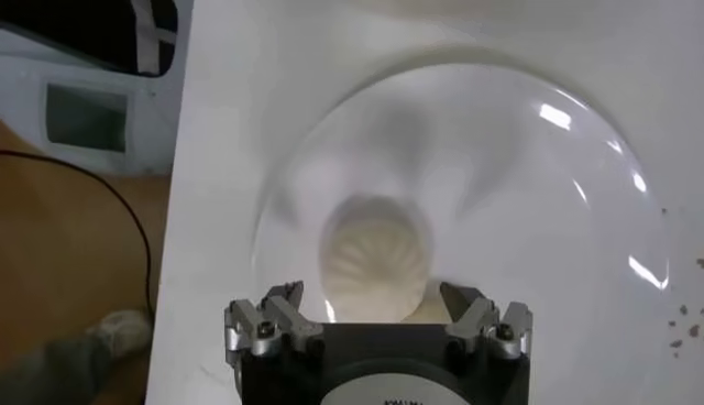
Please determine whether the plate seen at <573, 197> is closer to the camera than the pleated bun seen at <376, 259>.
no
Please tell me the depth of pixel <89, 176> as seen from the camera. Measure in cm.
around 101.8 centimeters
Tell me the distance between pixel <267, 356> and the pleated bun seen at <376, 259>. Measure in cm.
around 10.9 centimeters
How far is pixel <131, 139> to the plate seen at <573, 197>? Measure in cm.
around 84.0 centimeters
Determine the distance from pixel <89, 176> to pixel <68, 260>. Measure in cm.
around 25.1 centimeters
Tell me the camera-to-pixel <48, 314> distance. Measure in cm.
around 103.6 centimeters
